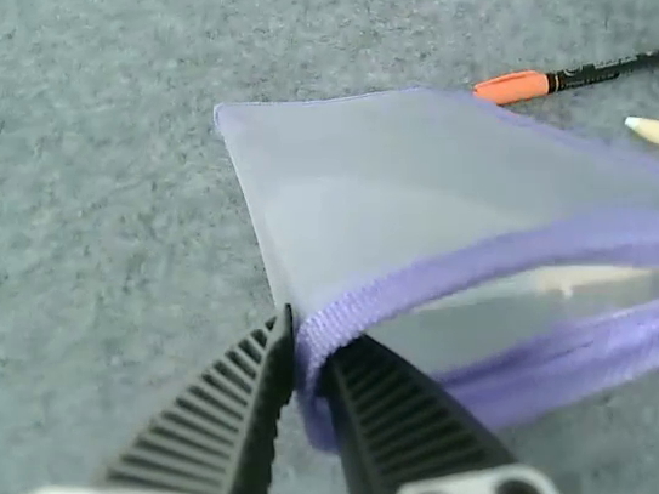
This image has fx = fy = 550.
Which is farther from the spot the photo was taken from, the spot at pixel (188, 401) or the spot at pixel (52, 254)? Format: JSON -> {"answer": "spot at pixel (52, 254)"}
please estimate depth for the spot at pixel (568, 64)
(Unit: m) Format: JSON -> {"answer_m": 0.312}
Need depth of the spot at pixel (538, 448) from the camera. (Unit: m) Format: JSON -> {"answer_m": 0.247}
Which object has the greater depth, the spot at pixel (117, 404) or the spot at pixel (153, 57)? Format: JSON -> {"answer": "spot at pixel (153, 57)"}
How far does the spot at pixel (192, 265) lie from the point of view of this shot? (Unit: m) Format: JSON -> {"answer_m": 0.286}
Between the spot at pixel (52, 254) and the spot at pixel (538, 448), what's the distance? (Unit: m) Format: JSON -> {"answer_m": 0.259}
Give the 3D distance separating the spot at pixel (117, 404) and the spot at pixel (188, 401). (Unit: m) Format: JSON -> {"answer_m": 0.190}
